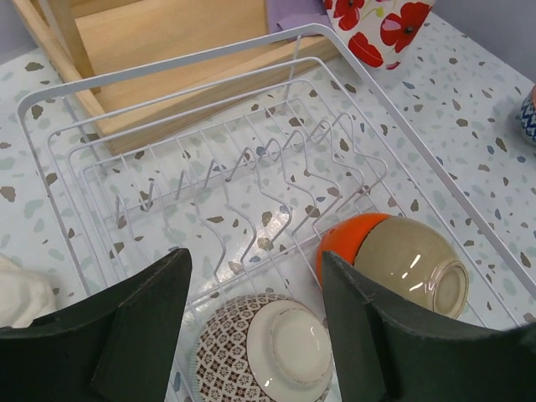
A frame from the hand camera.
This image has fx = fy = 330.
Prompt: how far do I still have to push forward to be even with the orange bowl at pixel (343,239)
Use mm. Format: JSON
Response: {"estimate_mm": 93}

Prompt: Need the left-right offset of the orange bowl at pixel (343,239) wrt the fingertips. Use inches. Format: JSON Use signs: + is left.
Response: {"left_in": -2.9}

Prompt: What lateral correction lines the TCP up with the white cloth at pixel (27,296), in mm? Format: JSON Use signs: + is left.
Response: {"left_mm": 198}

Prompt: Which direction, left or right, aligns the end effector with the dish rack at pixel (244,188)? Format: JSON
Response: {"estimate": "left"}

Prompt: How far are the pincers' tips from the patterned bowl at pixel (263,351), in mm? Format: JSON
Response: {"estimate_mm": 106}

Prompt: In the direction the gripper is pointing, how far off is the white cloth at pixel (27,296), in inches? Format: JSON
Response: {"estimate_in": 1.7}

